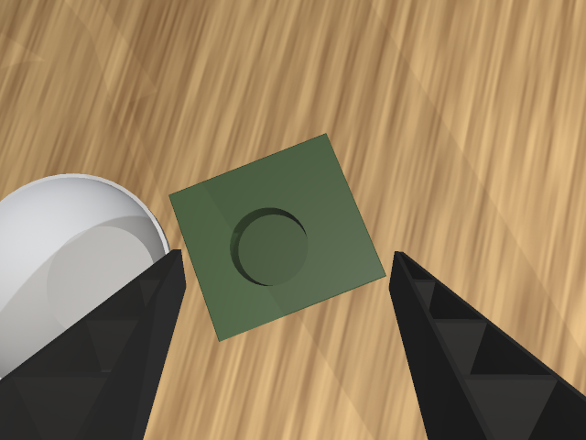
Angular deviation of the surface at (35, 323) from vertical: 39°
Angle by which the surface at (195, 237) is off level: 0°
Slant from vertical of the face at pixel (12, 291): 35°
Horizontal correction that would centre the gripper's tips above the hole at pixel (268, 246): 15 mm
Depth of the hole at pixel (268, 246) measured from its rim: 20 mm
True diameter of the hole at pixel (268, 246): 35 mm
